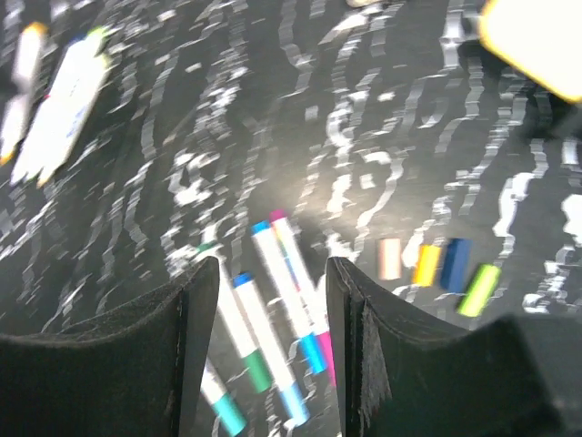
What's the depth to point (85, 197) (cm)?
approximately 29.0 cm
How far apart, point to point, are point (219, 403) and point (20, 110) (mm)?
approximately 288 mm
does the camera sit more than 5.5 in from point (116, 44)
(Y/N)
Y
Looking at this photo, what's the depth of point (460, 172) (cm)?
approximately 27.4 cm
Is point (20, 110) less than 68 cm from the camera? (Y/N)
Y
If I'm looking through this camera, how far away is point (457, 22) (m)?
approximately 0.274 m
